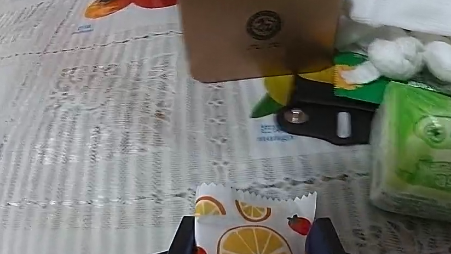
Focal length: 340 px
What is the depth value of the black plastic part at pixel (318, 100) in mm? 167 mm
